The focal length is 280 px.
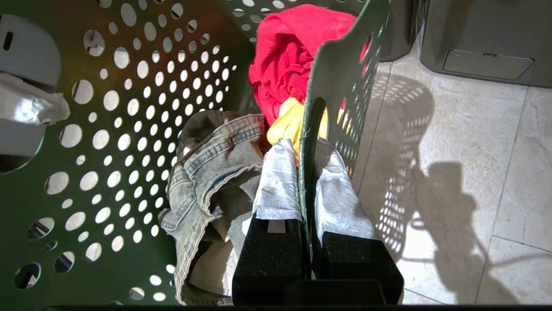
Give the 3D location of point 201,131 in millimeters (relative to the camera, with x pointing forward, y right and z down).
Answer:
(324, -86, -28)

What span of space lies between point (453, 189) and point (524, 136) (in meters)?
0.175

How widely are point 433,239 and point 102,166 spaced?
595 millimetres

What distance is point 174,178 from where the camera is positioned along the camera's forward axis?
287mm

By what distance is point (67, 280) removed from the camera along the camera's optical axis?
0.213 meters

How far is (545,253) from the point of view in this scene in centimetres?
50.4

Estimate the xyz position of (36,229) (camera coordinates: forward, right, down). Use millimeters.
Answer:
(191, -166, 52)

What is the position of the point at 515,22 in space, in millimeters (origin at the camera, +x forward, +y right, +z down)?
(481, 423, -232)

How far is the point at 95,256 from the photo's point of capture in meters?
0.233

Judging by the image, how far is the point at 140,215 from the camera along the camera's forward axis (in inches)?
10.62

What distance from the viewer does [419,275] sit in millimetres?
547

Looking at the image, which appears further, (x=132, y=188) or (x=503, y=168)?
(x=503, y=168)

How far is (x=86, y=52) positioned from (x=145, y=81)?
0.045 metres

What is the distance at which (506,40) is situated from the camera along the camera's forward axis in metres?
0.522

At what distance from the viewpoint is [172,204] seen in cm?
28.8

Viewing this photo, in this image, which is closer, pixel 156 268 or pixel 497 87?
pixel 156 268

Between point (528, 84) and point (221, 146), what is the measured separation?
678mm

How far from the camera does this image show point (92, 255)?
230 mm

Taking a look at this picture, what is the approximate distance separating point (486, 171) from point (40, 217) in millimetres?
705

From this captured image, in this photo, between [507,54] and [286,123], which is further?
[507,54]

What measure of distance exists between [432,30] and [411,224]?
0.410 metres
